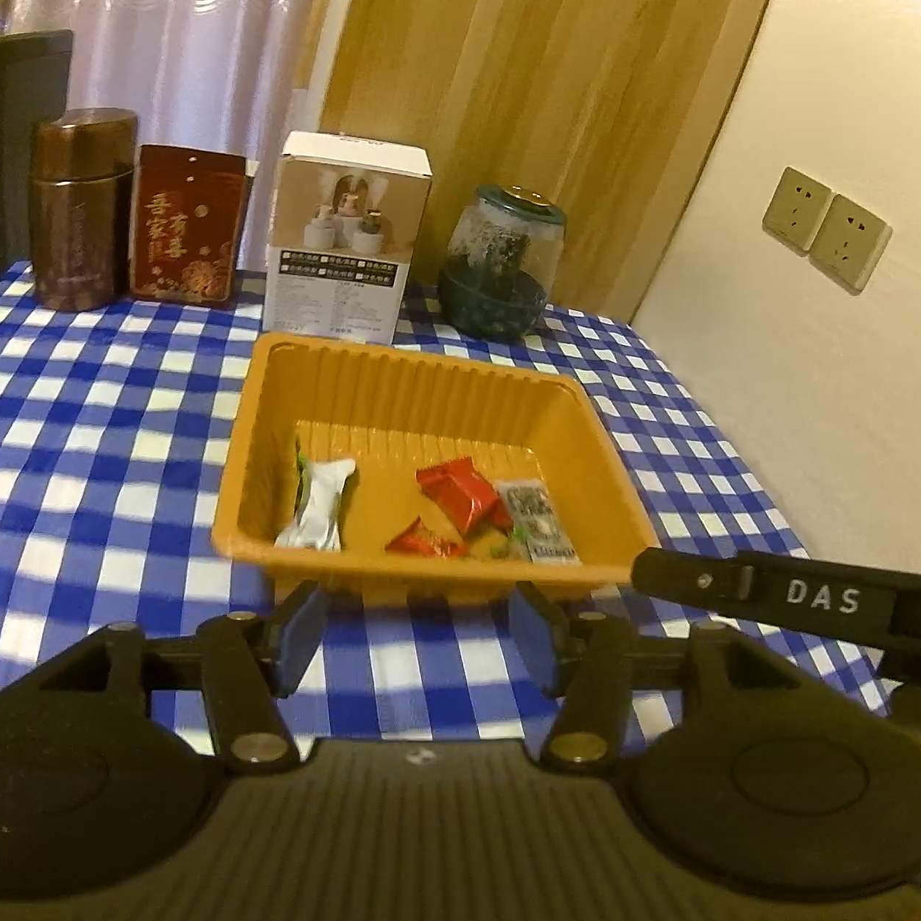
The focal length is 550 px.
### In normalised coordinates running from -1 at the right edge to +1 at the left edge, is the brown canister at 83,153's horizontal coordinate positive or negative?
Positive

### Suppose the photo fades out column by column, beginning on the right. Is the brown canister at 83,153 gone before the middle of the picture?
No

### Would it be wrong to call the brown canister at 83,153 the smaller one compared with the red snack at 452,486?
Yes

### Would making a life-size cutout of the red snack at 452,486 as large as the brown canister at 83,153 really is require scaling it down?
No

